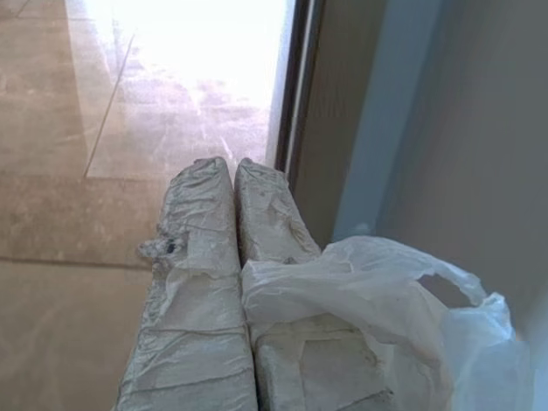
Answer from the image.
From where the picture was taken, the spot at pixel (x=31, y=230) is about 104.3 centimeters away.
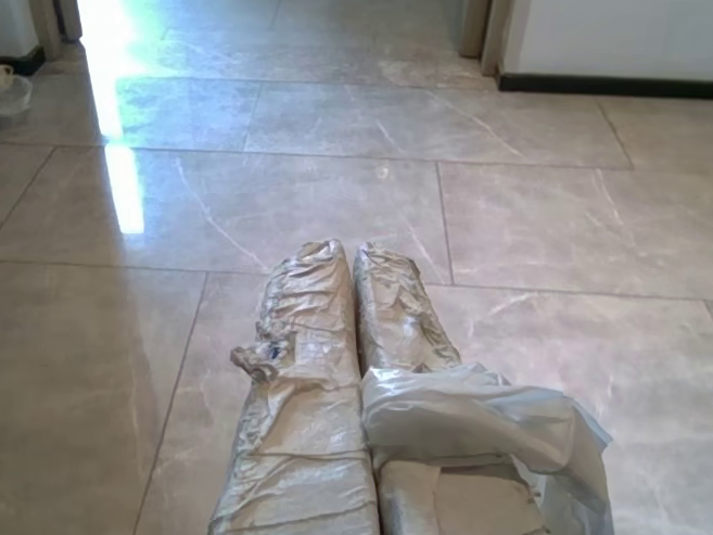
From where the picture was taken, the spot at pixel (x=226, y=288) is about 116.8 centimeters away.
